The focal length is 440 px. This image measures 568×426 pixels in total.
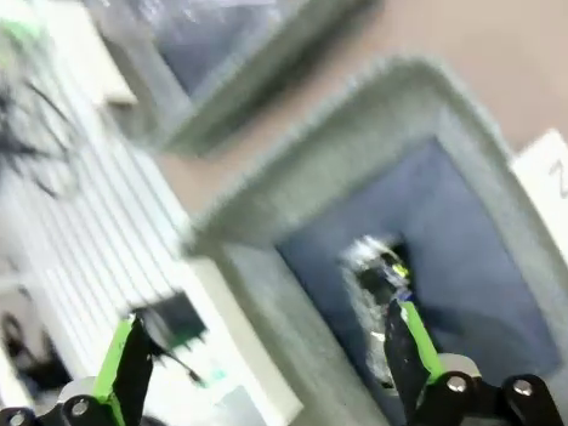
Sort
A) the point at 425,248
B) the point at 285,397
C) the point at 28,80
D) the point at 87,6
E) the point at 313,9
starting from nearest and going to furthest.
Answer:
the point at 313,9 → the point at 285,397 → the point at 425,248 → the point at 87,6 → the point at 28,80

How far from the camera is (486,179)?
0.31 m

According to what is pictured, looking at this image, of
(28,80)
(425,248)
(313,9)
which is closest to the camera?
(313,9)

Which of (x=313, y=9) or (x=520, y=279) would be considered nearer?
(x=313, y=9)

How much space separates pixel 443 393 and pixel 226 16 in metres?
0.34

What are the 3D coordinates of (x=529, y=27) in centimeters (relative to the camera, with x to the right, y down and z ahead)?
(19.6, -14.5, 29.2)

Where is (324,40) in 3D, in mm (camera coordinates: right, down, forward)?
(35, -143, 351)

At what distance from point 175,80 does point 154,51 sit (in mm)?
40

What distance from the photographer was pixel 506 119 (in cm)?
31.0

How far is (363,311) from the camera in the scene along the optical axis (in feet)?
1.10

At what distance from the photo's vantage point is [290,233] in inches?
14.66

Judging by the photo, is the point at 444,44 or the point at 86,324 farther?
the point at 86,324

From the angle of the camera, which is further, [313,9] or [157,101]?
[157,101]

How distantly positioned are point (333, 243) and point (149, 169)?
0.34m

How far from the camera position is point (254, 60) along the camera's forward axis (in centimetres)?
28.5

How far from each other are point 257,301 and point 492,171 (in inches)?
8.23

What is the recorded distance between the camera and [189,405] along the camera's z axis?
20.90 inches

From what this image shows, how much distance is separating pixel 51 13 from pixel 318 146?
0.912 ft

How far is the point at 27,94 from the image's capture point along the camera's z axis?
67.4cm

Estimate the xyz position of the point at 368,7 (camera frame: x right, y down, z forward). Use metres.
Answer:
(0.071, -0.166, 0.331)

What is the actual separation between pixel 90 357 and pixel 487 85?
715mm

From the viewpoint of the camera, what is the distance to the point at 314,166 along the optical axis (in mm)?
335

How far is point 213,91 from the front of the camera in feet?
0.95
